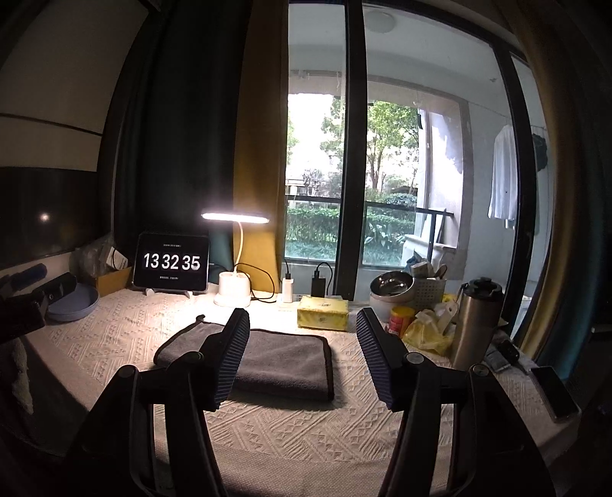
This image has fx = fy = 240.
shallower of point (150, 113) and point (433, 191) ... point (150, 113)
point (266, 197) depth ... 24.4 in
point (239, 411) distance from viewpoint ... 10.2 in
3D distance between point (420, 340) and point (221, 186) ... 25.5 in
point (389, 431) z distance from camera ... 8.9 in
